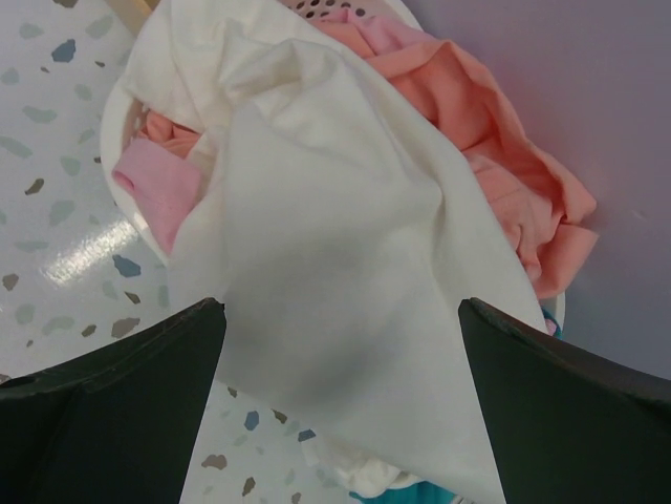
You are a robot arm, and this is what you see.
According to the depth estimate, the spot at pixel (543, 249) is 29.2 centimeters from the camera.
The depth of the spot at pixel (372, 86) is 21.5 centimeters.
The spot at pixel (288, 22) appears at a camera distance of 23.7 centimeters.
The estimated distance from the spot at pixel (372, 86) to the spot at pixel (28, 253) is 25.1 centimeters.
